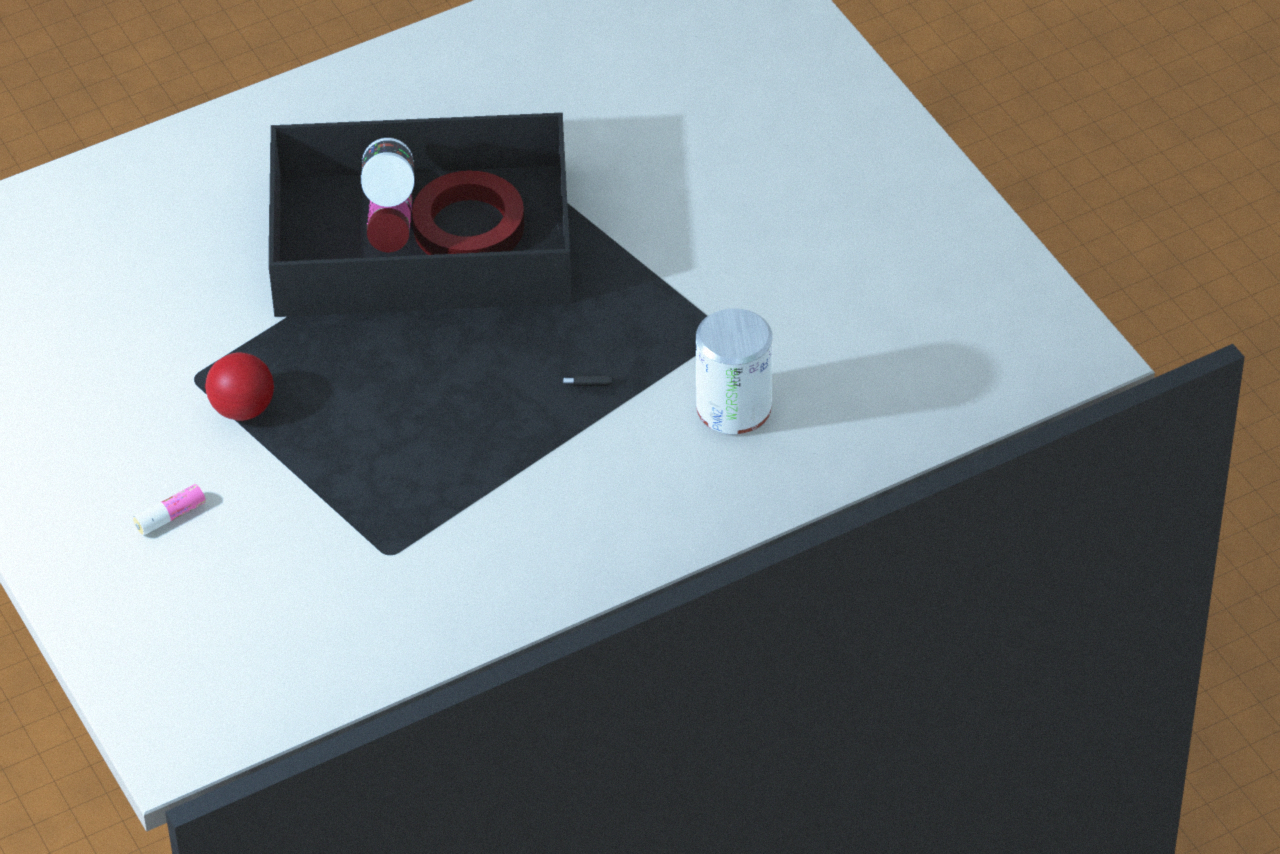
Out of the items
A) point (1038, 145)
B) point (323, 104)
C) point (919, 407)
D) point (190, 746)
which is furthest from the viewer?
point (1038, 145)

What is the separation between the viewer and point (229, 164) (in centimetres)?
430.5

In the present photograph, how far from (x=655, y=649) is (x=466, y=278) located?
1.772 ft

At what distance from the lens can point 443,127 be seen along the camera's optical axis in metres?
4.241

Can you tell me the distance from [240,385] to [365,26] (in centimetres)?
165.4

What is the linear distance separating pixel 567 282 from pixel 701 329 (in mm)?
207

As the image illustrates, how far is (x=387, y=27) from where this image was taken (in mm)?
5590

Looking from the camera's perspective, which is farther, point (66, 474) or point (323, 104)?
point (323, 104)

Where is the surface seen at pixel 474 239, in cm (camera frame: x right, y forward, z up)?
(-16.8, 418.8, 19.0)

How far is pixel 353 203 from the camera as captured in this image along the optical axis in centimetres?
425.8

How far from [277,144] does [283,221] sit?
0.263 feet

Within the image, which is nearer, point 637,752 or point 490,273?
point 637,752

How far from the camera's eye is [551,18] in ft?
14.587

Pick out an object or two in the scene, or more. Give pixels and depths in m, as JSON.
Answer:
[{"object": "plug", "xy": [589, 380], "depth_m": 4.081}]

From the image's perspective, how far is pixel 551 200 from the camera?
167.60 inches

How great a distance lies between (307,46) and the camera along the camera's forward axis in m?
5.568

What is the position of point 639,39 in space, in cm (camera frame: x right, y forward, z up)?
(-0.1, 442.2, 41.5)

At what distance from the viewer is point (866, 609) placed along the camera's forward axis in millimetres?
3895
